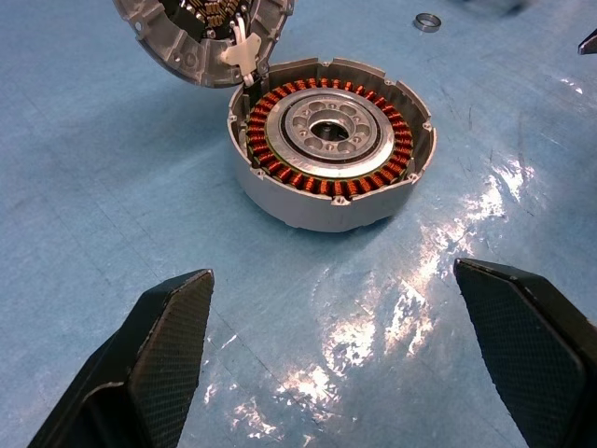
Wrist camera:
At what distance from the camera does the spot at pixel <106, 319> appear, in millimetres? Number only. 160
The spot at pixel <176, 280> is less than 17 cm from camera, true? Yep.
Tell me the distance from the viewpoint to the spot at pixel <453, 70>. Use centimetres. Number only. 28.2
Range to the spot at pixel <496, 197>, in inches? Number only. 8.4
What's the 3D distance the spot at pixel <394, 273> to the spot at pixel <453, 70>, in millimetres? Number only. 191
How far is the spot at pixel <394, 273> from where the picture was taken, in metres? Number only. 0.182
